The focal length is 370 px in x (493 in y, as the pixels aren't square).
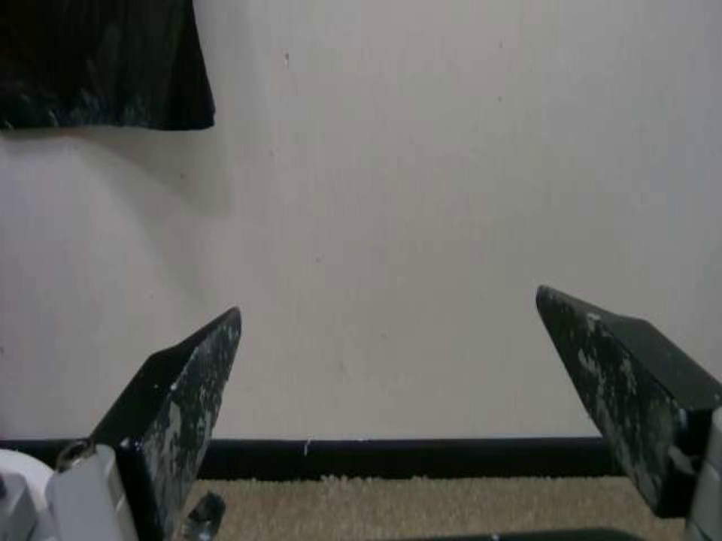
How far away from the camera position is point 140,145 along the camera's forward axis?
40.4 centimetres

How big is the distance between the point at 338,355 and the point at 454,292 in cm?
16.2

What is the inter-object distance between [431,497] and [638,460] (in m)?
0.486

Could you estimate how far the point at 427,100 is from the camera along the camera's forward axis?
0.382 meters

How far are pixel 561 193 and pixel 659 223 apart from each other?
124 mm

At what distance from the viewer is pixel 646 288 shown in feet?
1.460

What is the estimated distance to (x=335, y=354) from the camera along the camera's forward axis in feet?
1.586

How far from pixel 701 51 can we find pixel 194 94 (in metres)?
0.488

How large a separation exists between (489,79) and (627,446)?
34.7cm

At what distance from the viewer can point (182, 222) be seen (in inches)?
16.99

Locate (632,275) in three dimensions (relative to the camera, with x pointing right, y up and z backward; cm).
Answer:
(33.2, -0.4, -43.9)

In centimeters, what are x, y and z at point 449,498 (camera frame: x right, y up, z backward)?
(12.7, -24.3, -51.7)

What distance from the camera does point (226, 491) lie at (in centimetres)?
54.0

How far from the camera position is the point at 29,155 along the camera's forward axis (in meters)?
0.409

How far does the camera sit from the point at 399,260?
0.439 m

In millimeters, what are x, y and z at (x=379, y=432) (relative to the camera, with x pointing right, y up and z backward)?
(28, -173, -524)

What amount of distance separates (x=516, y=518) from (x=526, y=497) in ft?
0.113

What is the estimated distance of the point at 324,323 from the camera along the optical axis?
46.9 centimetres

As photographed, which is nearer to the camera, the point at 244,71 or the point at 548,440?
the point at 244,71
